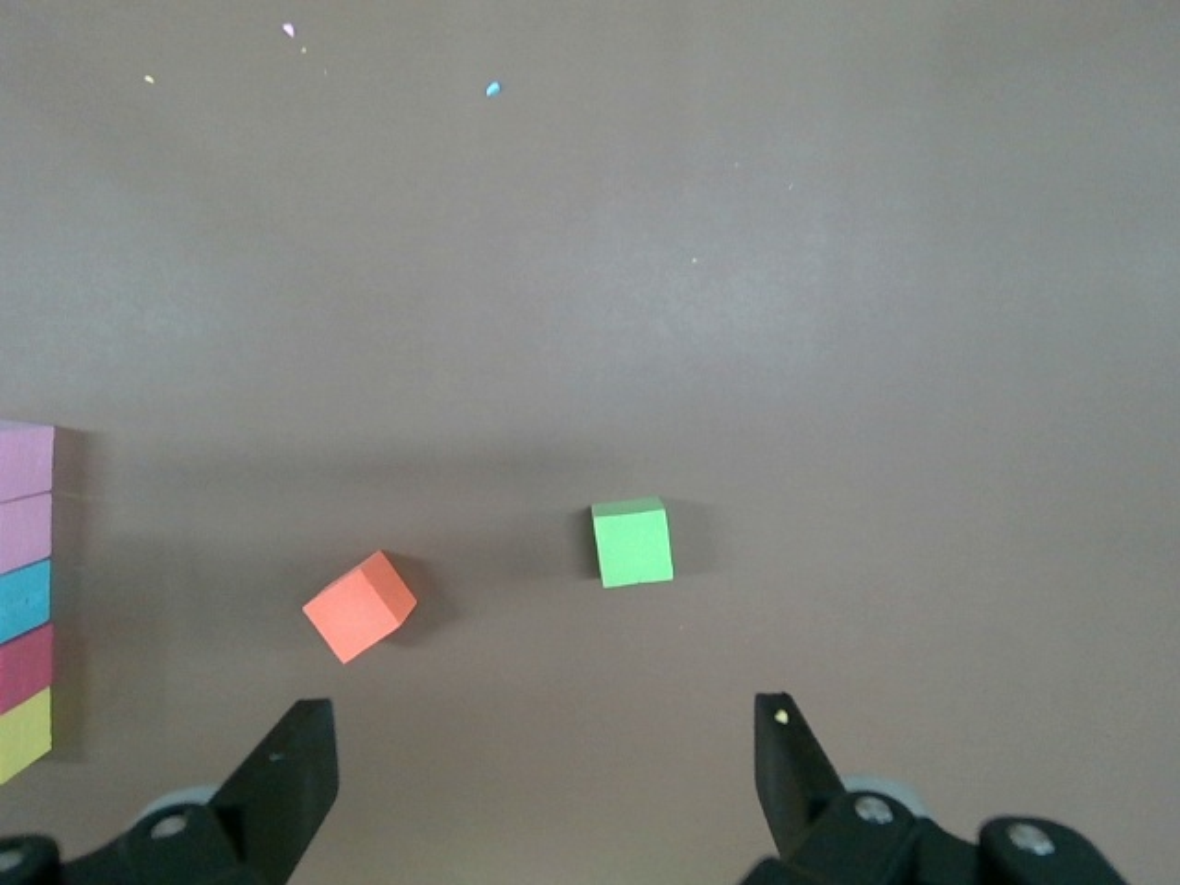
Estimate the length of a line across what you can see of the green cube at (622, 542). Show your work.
Physical span ≈ 5.8 cm
Endpoints: (597, 546), (669, 537)
Apparent span = √((669 - 597)² + (546 - 537)²) = 73 px
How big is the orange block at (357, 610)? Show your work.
Physical span ≈ 7.7 cm
Endpoints: (323, 635), (401, 580)
Apparent span = √((401 - 323)² + (635 - 580)²) = 95 px
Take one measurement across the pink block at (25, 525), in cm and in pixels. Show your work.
Physical span ≈ 5.8 cm
Endpoints: (25, 498), (25, 565)
Apparent span = 565 - 498 = 67 px
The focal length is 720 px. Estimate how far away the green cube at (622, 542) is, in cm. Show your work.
Distance = focal length × physical span / apparent span = 720 × 5.8 / 73 = 57.2 cm
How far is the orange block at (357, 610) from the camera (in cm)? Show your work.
Distance = focal length × physical span / apparent span = 720 × 7.7 / 95 = 58.4 cm
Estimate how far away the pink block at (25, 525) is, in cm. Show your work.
Distance = focal length × physical span / apparent span = 720 × 5.8 / 67 = 62.3 cm
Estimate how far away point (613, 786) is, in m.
0.668
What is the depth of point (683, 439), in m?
0.628
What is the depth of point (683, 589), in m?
0.645
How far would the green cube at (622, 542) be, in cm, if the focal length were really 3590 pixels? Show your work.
Distance = focal length × physical span / apparent span = 3590 × 5.8 / 73 = 285.2 cm
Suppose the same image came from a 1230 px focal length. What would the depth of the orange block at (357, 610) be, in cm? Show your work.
Distance = focal length × physical span / apparent span = 1230 × 7.7 / 95 = 99.7 cm
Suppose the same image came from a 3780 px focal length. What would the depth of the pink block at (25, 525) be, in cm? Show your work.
Distance = focal length × physical span / apparent span = 3780 × 5.8 / 67 = 327.2 cm
